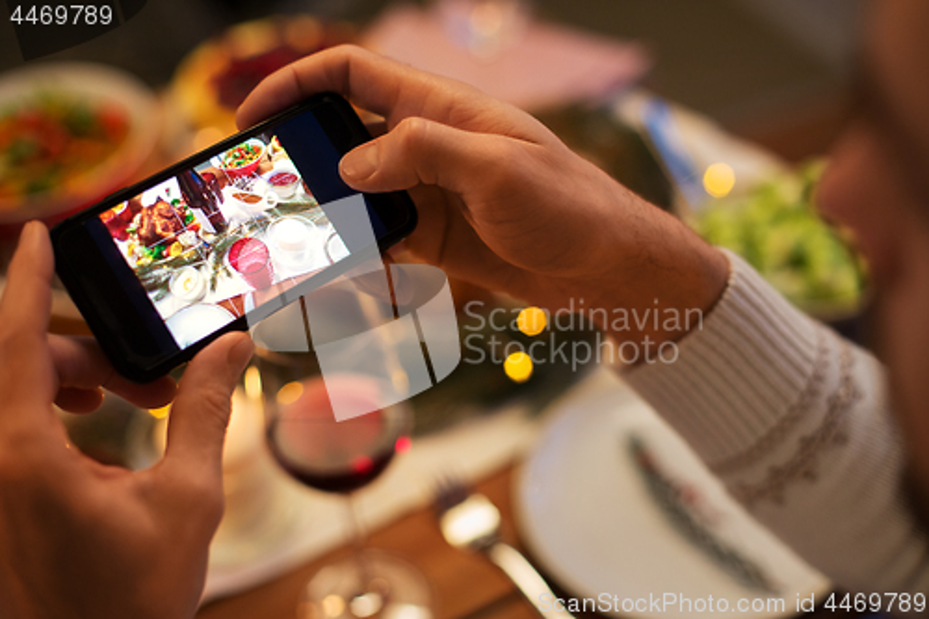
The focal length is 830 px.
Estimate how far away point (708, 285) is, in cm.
42.2
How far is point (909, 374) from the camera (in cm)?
25.8
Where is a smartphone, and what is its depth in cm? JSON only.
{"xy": [223, 238], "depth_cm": 34.6}
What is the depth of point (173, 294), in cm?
35.3
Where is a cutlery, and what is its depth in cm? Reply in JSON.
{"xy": [485, 539], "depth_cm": 45.1}
